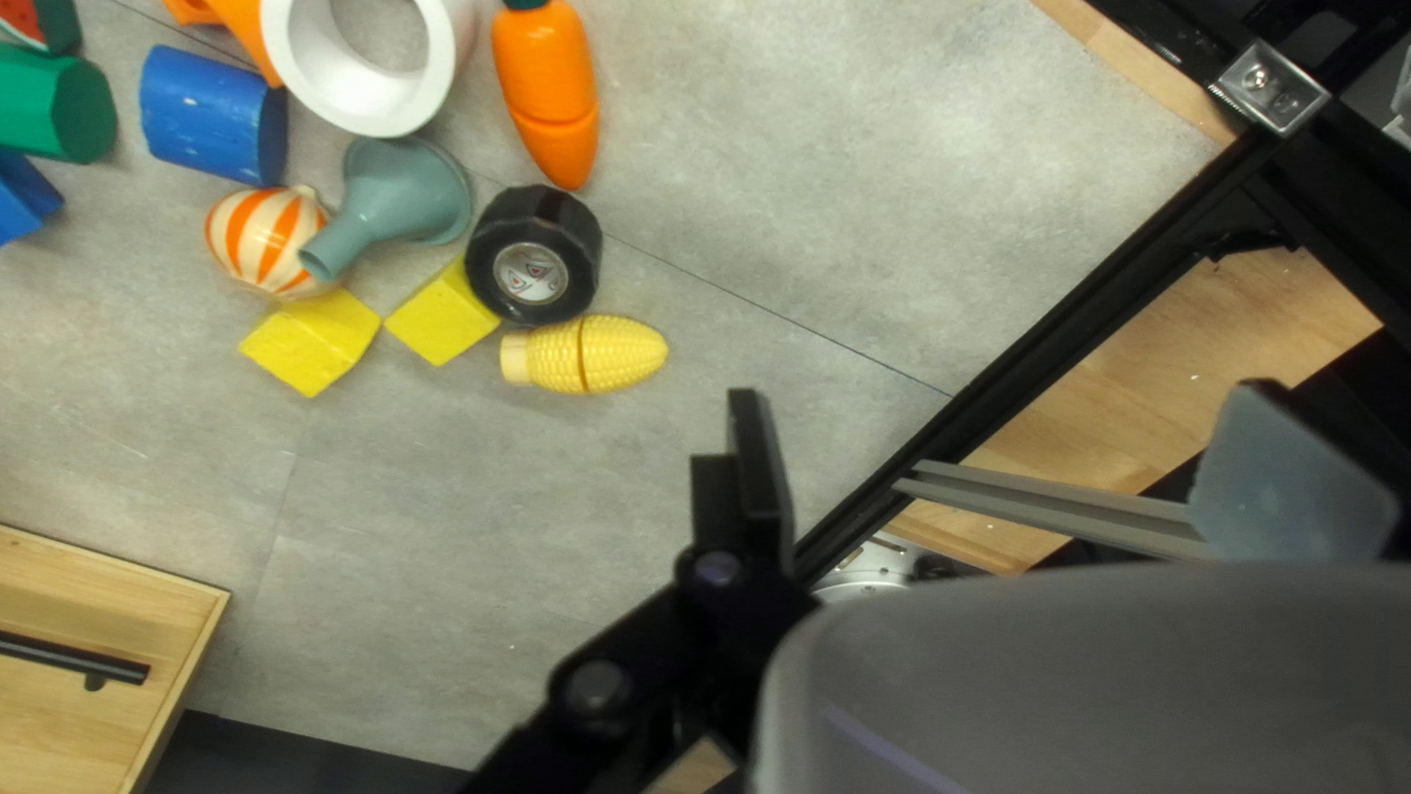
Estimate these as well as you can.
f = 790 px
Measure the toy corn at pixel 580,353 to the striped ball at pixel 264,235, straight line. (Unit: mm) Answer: 136
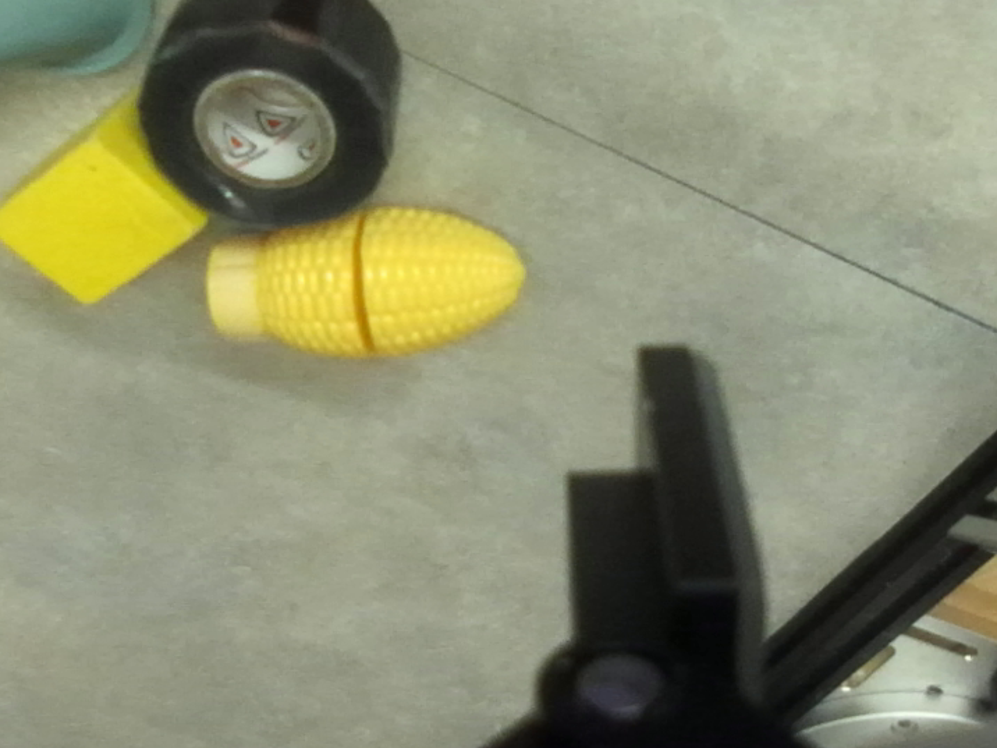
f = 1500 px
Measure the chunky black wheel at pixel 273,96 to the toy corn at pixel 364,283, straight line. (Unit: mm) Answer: 53
